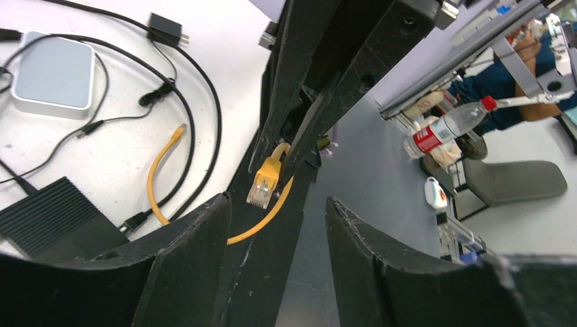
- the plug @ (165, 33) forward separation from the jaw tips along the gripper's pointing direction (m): 0.37
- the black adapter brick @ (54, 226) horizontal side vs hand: left
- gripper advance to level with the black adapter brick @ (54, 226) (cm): 4
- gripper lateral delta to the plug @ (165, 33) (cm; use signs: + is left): 19
